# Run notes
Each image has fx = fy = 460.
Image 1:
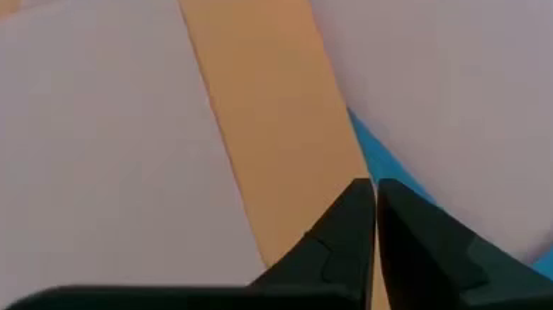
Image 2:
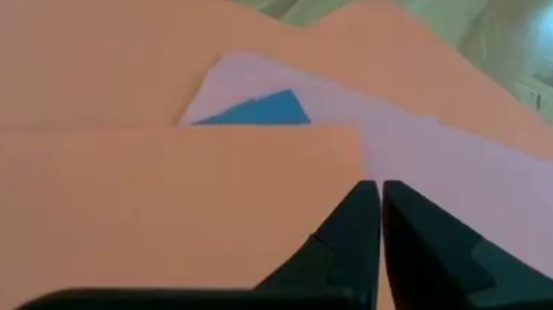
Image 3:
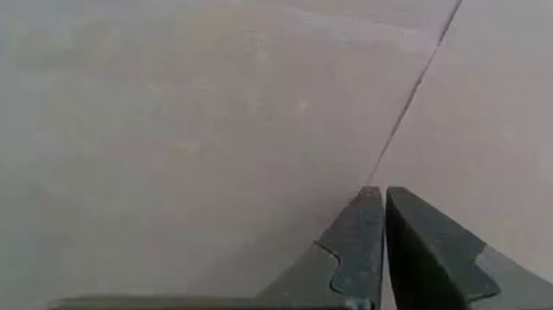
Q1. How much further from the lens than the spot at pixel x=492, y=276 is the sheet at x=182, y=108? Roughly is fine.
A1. The gap is 7 centimetres.

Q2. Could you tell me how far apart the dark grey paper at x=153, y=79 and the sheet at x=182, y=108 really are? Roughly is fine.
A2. Straight line: 1 centimetre.

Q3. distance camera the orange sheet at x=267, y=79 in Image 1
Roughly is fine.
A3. Looks like 16 centimetres.

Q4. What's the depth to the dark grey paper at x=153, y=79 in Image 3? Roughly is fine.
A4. Depth: 13 centimetres.

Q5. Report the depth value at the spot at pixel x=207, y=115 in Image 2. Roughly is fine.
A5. Approximately 25 centimetres.

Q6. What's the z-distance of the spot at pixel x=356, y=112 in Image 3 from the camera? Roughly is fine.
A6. Estimated at 14 centimetres.

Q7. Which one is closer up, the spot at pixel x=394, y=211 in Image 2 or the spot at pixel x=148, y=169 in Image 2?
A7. The spot at pixel x=394, y=211 in Image 2 is the nearer one.

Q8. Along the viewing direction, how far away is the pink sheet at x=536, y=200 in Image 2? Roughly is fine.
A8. Somewhere near 25 centimetres.

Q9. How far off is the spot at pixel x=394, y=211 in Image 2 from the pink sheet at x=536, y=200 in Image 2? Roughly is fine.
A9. Around 21 centimetres.

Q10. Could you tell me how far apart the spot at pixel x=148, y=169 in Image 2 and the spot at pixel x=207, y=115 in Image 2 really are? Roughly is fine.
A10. About 4 centimetres, straight-line.

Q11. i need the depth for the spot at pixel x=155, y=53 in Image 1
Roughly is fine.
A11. It's 16 centimetres away.

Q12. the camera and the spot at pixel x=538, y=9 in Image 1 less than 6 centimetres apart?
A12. no

